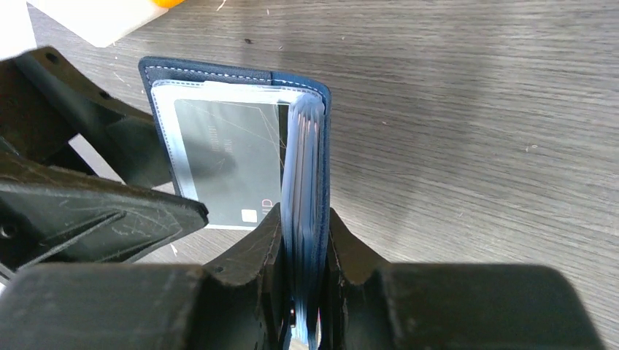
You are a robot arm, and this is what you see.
The z-distance from the camera to point <71, 51> is 40.4 cm.
Measured from the camera, the farther of point <477, 321> and point <27, 100> is point <27, 100>.
As the crow flies, point <71, 51> to point <477, 321> is 52.6 cm.
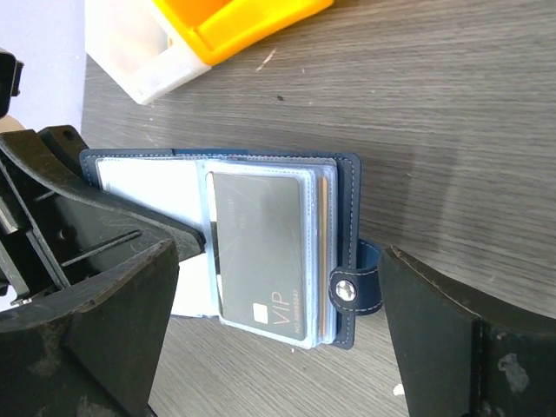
The z-distance from the camera to point <121, 252> is 21.4 cm.
Measured from the camera, the farther of point <398, 190> and point <282, 125> is point <282, 125>.
As the crow flies, point <282, 125> to point <398, 190> is 10.4 cm.
